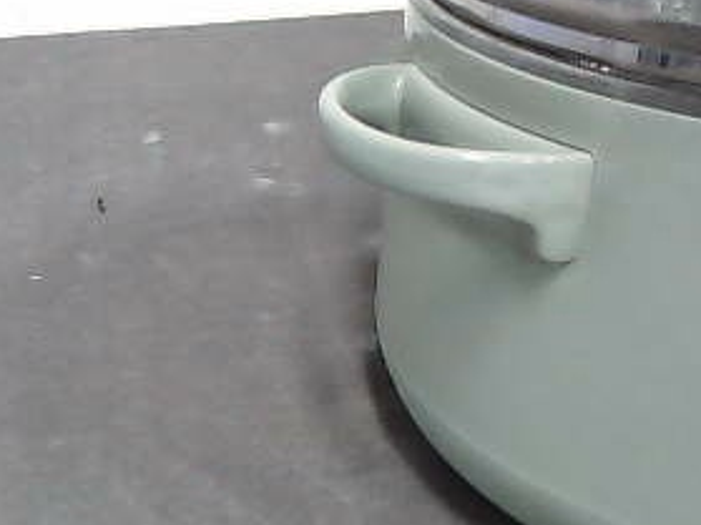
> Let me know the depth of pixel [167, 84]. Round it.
0.65 m
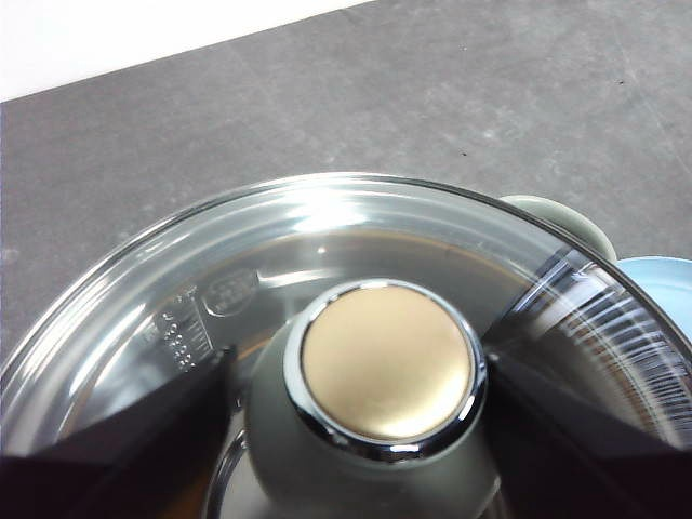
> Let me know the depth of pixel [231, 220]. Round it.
0.20 m
